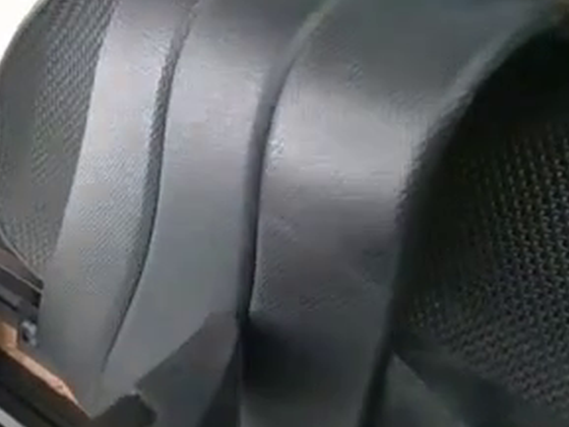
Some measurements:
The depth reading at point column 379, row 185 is 8.8 cm.
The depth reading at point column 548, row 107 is 10.7 cm.
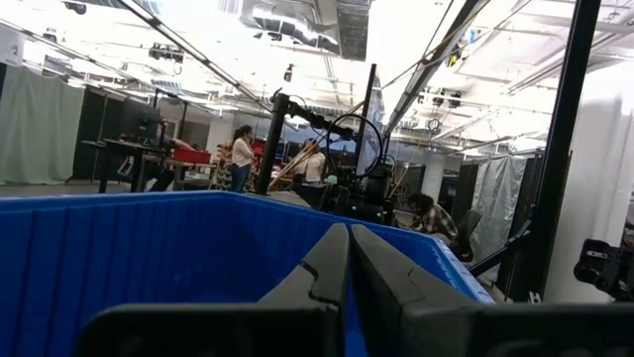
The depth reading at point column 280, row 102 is 119.6 cm.
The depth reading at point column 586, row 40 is 53.2 cm.
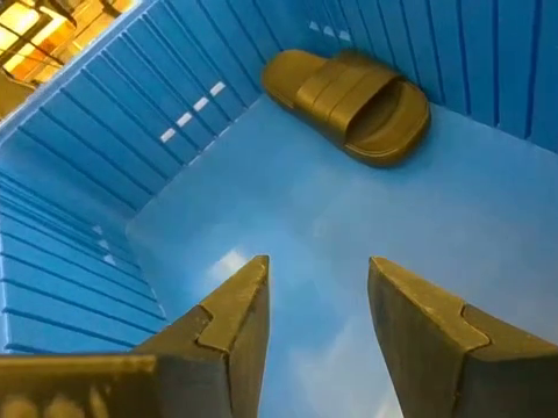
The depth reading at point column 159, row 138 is 50.4 cm.
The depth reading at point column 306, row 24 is 49.4 cm.
